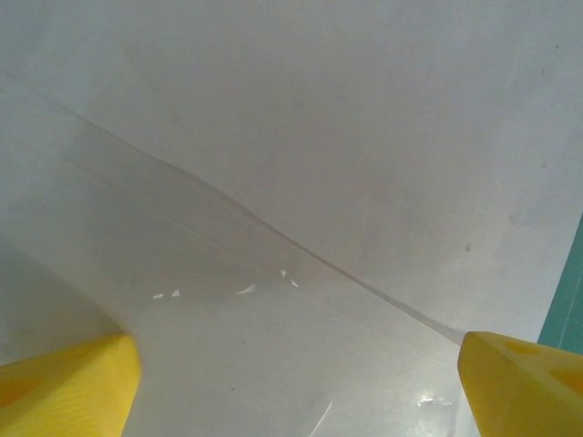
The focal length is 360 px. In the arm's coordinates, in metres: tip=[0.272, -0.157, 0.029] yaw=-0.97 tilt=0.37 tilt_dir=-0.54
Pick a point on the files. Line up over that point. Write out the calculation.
Files: at (274, 365)
Spot straight below the gripper: (284, 326)
Error right in the image ≈ -0.003 m
Error up in the image ≈ -0.014 m
Image right, in the arm's axes = (cos(yaw), sin(yaw)) = (cos(-0.97), sin(-0.97)) = (0.565, -0.825)
Image up, in the arm's axes = (-sin(yaw), cos(yaw)) = (0.825, 0.565)
Move = error right × image right + error up × image up = -0.003 × (0.565, -0.825) + (-0.014) × (0.825, 0.565) = (-0.013, -0.005) m
New position = tip + move = (0.272, -0.157) + (-0.013, -0.005) = (0.259, -0.162) m
Length of the move = √((-0.013)² + (-0.005)²) = 0.014 m
Lined up to begin with (within 0.02 m)? 0.014 < 0.02, so yes
